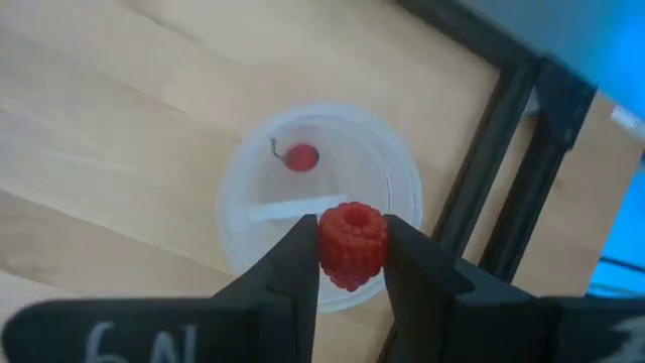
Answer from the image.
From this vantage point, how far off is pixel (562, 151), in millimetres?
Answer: Measured from the camera, pixel (562, 151) is 269 millimetres away.
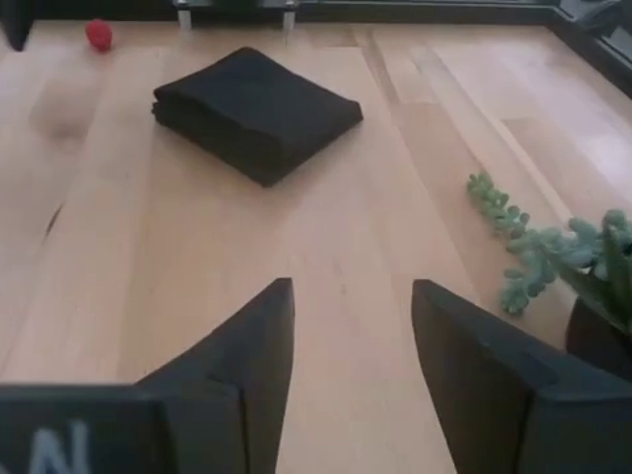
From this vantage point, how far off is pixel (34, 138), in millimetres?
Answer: Measured from the camera, pixel (34, 138) is 294 millimetres away.
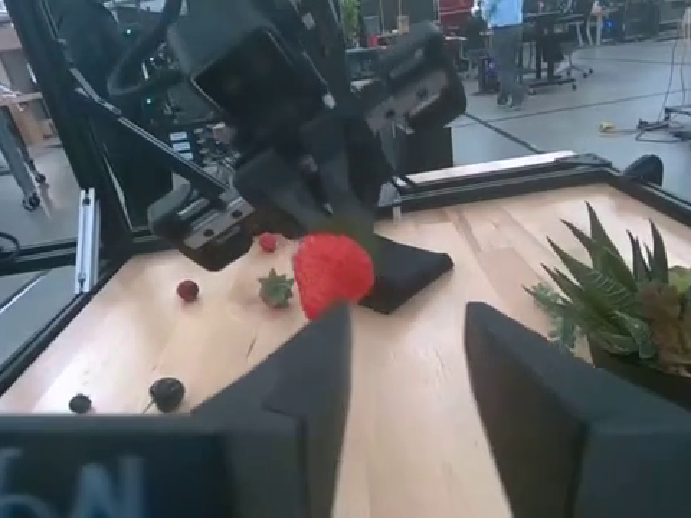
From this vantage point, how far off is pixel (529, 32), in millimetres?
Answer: Measured from the camera, pixel (529, 32) is 4389 millimetres away.
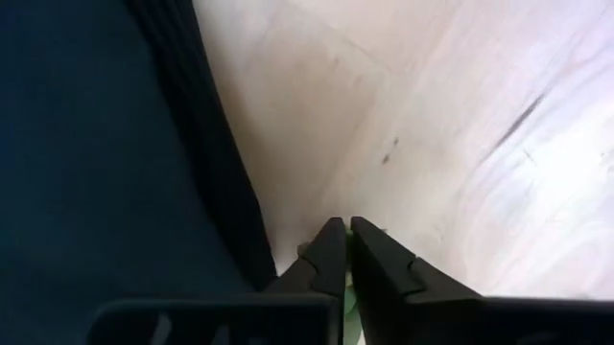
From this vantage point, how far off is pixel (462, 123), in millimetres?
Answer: Measured from the camera, pixel (462, 123) is 122 millimetres away.
